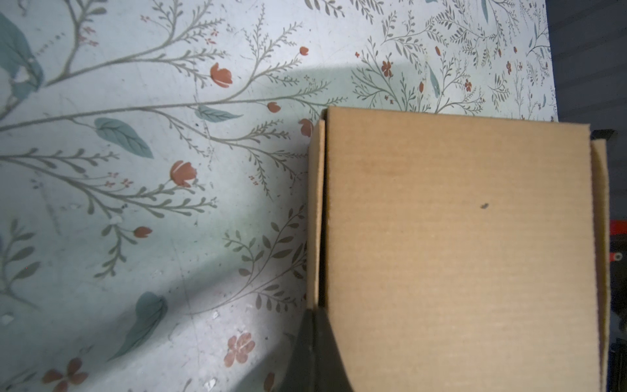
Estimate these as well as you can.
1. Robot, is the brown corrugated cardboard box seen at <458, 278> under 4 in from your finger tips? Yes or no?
Yes
